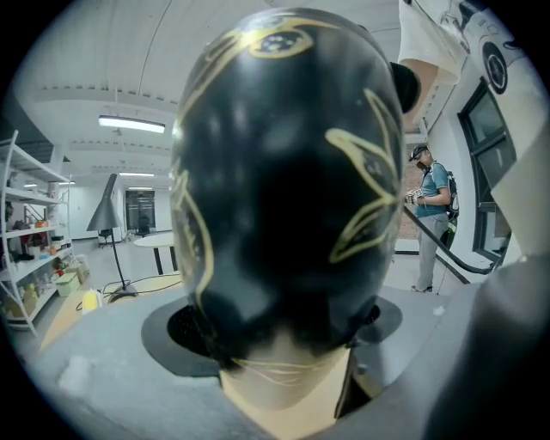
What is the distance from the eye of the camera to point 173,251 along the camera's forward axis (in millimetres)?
1346

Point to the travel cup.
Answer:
(283, 171)
